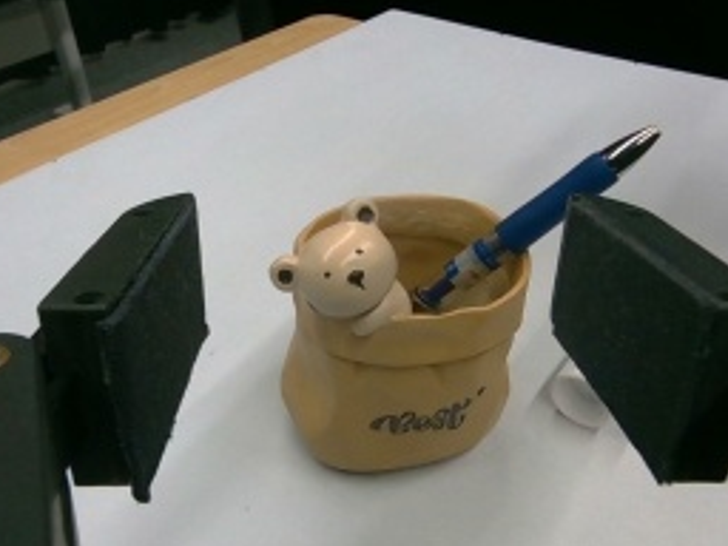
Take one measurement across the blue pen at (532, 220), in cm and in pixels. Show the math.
Real span ≈ 9.1 cm
Endpoints: (421, 304), (655, 129)
Span in pixels = √((655 − 421)² + (304 − 129)²) = 292 px
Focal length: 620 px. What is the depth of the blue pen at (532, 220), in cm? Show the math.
Distance from the camera = focal length × real span / span in pixels = 620 × 9.1 / 292 = 19.3 cm
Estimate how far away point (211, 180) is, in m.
0.391
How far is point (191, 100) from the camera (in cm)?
48.4
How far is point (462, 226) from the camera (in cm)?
23.0
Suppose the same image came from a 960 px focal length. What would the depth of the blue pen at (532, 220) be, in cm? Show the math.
Distance from the camera = focal length × real span / span in pixels = 960 × 9.1 / 292 = 29.9 cm
